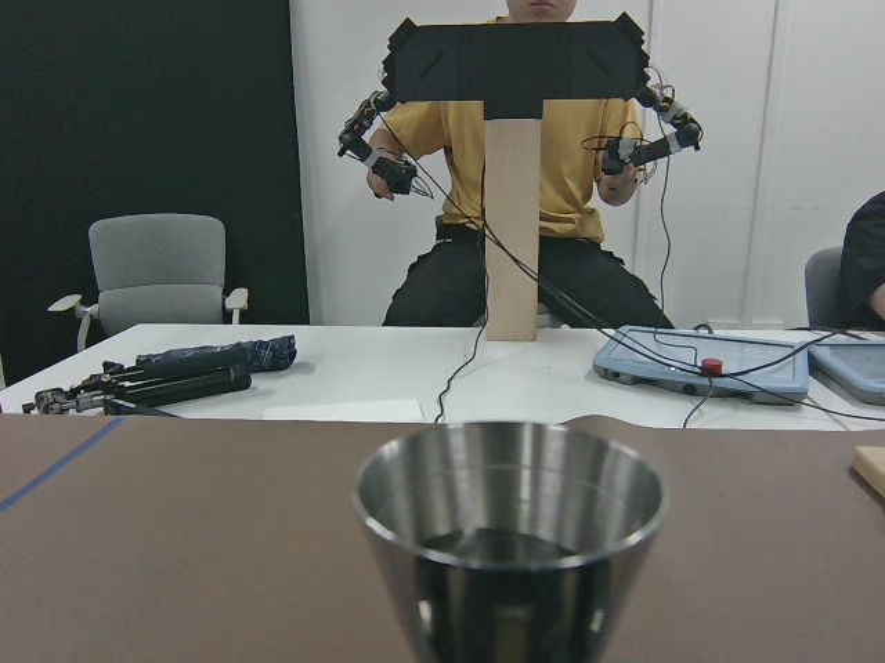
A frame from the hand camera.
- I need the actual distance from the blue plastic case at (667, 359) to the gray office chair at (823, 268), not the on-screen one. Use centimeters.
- 71.3cm
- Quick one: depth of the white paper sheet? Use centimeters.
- 87.5cm
